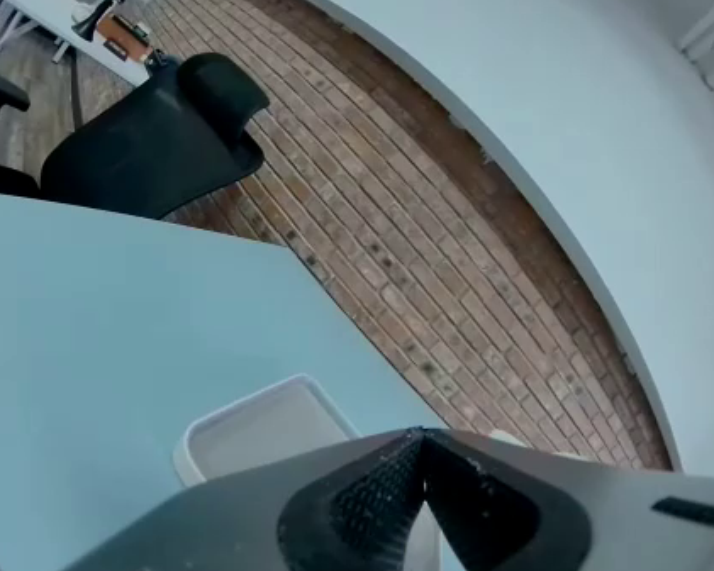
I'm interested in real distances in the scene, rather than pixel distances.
- range the spot at pixel x=585, y=133 to the spot at pixel x=509, y=234: 44.3cm
- estimated depth of the spot at pixel x=524, y=277: 74.2cm
- the spot at pixel x=372, y=393 distance from viewpoint: 59.9cm
- the spot at pixel x=465, y=114 camera distance: 66.8cm
- range to the spot at pixel x=574, y=109: 55.3cm
- depth reading for the spot at pixel x=509, y=234: 75.1cm
